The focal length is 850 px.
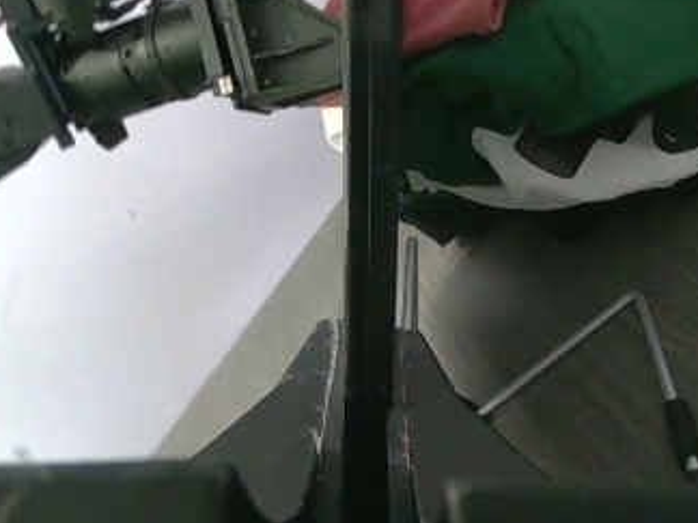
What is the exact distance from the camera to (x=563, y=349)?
0.40 m

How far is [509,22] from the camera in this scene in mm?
348

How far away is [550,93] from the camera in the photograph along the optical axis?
1.107ft

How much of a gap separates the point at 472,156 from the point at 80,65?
267 mm

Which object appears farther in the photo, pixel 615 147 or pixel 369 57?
pixel 615 147

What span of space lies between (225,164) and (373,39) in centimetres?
82.7

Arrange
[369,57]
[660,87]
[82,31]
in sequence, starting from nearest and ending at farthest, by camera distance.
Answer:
[369,57], [660,87], [82,31]

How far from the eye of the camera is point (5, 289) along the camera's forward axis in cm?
91.2

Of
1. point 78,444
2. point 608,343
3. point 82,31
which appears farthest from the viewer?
point 78,444

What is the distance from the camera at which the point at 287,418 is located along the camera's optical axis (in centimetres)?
9.9

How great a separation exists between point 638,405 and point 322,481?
0.927ft

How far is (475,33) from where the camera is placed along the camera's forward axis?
1.158 feet

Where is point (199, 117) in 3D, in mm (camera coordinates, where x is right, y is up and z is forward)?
(-154, 150, 881)

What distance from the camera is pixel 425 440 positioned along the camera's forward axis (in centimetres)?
9.1

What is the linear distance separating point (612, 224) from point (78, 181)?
62.3 cm

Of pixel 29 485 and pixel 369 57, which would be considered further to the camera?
pixel 369 57

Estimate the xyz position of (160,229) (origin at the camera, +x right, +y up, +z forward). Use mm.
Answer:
(-201, 35, 913)

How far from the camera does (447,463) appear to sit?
0.08 meters

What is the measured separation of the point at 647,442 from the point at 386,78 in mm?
273

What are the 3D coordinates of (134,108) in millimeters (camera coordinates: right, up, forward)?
(-133, 95, 530)

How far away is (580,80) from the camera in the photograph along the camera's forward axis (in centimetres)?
33.1

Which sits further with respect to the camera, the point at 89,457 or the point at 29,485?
the point at 89,457
